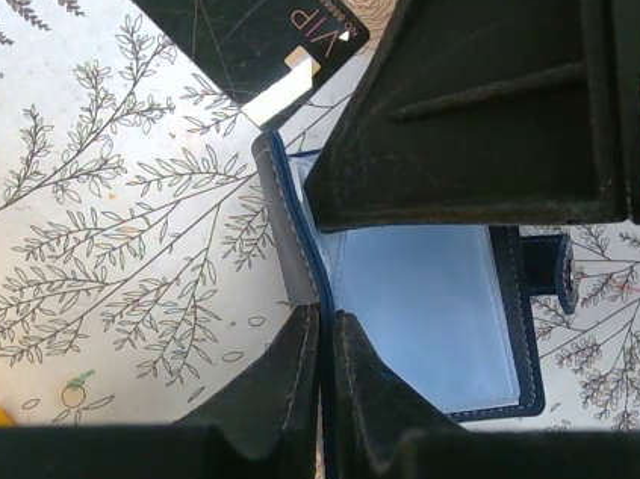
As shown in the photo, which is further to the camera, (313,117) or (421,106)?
(313,117)

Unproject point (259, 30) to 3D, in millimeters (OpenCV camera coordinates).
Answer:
(-21, -74, 212)

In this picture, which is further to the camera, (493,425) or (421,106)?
(493,425)

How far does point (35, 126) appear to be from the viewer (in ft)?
0.672

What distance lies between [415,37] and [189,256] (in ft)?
0.399

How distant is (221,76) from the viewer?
211 mm

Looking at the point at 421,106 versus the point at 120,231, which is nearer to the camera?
the point at 421,106

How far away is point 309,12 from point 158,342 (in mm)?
130

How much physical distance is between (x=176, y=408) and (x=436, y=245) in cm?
10.9

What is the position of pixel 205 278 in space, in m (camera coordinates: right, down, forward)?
(-0.041, 0.014, 0.213)

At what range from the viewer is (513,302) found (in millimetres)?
192

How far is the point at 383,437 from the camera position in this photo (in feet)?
0.234

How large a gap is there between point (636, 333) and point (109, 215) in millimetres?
207

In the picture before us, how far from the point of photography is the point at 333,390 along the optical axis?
105 mm

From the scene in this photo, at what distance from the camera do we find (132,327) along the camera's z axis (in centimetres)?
21.1

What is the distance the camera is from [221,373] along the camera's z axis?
0.215 meters

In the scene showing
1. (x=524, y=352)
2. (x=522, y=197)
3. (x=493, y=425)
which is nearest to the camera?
(x=522, y=197)

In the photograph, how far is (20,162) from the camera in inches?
8.06

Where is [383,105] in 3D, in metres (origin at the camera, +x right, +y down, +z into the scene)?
(0.014, -0.029, 0.129)

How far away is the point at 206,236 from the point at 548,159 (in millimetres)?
135

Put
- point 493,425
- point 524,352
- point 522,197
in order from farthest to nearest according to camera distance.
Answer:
1. point 493,425
2. point 524,352
3. point 522,197

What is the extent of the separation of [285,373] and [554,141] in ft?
0.205

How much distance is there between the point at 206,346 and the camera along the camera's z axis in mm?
214
